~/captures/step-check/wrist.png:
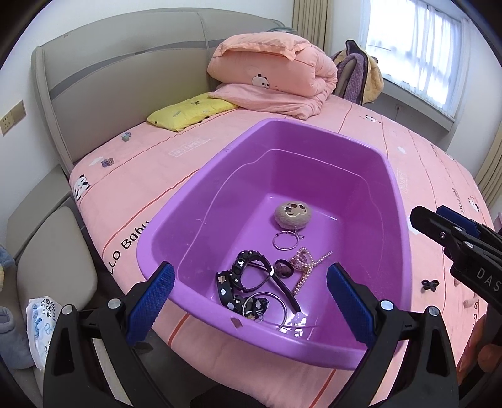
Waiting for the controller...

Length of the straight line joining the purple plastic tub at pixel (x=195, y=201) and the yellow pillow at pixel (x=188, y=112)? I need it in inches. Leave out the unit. 28.9
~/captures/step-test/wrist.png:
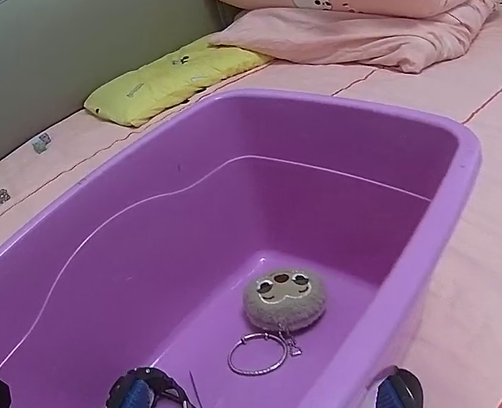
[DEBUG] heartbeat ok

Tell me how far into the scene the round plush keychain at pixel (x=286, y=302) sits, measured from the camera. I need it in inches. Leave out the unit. 14.8
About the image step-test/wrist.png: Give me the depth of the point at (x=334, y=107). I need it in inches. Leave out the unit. 13.6
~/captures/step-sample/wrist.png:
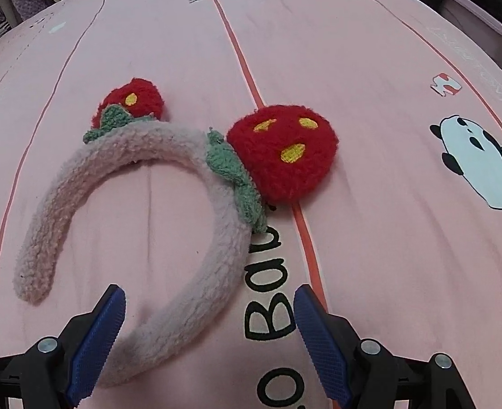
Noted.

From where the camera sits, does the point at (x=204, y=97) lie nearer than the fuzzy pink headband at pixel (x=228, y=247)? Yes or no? no
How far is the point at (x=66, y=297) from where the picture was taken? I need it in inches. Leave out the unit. 5.5
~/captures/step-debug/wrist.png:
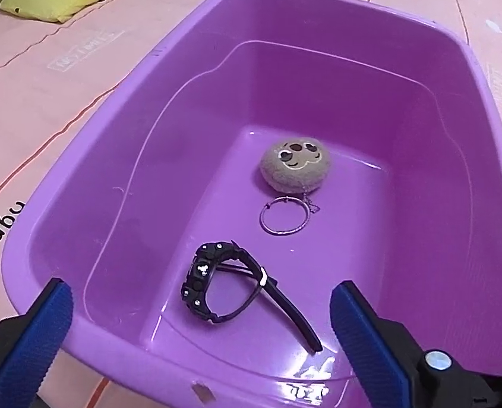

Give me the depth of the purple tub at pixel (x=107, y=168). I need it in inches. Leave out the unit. 8.0
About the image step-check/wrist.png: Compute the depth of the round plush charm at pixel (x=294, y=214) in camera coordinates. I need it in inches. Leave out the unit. 14.9
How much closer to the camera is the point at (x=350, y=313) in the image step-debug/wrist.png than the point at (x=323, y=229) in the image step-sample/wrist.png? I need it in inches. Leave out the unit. 1.9
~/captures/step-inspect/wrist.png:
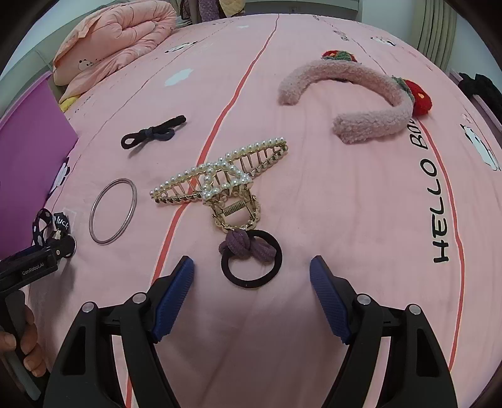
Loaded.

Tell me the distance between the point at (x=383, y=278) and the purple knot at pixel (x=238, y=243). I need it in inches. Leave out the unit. 3.9
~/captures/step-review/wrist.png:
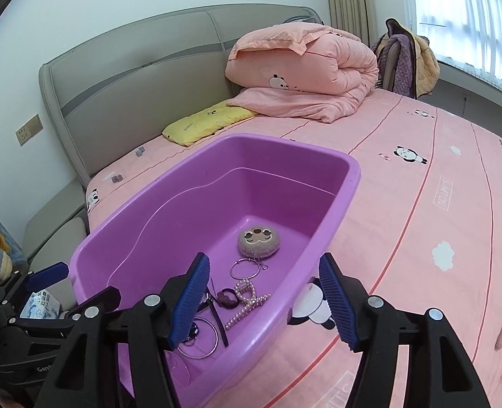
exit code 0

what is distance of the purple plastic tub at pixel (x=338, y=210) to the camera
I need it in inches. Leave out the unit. 8.1
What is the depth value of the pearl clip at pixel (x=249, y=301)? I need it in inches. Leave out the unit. 12.6
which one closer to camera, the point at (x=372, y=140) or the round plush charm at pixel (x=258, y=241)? round plush charm at pixel (x=258, y=241)
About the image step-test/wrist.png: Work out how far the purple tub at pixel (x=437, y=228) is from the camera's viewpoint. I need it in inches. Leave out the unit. 8.0
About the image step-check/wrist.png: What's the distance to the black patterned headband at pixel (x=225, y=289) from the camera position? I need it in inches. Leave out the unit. 11.0
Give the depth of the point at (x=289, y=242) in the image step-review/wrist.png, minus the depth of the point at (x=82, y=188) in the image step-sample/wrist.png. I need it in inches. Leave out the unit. 9.7
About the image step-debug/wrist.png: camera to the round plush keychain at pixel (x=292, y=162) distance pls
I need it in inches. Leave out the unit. 14.8
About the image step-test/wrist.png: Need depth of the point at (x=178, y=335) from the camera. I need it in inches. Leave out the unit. 16.3
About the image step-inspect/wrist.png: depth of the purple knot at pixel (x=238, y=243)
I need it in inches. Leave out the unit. 4.4
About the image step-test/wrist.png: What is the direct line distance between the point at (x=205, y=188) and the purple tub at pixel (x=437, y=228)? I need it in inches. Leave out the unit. 10.0
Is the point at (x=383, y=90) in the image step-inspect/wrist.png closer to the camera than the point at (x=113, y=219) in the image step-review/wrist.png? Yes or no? yes
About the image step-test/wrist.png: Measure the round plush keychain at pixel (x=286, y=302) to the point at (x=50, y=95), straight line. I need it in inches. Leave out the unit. 34.2
